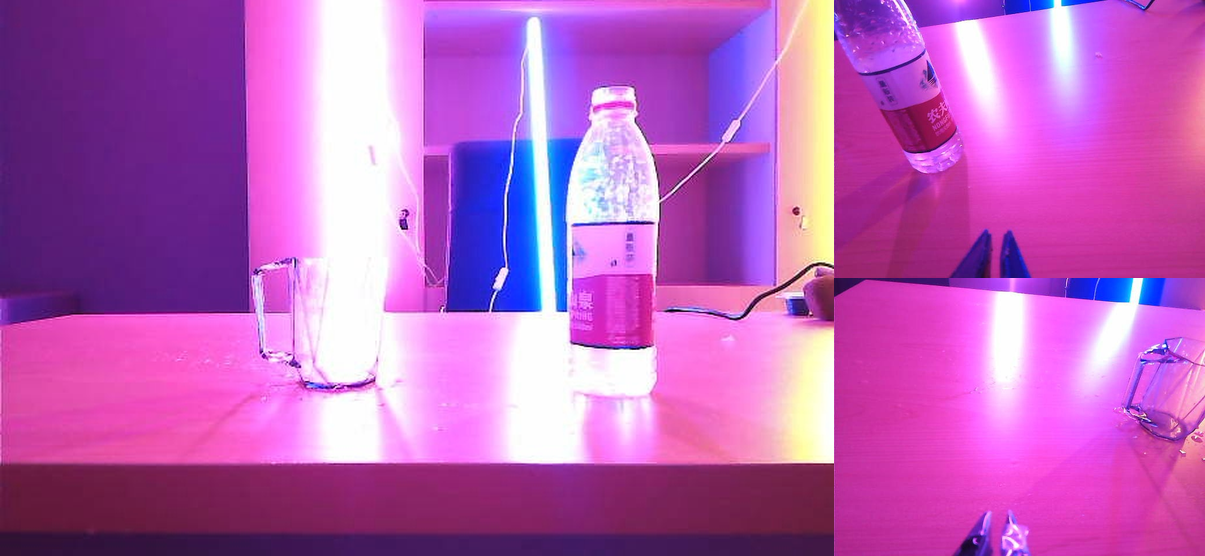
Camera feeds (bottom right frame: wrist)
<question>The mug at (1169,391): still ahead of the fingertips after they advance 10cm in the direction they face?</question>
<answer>Yep.</answer>
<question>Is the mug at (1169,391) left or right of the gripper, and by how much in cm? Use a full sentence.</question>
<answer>The off-center distance of the mug at (1169,391) from the gripper centerline is 16.8cm right.</answer>
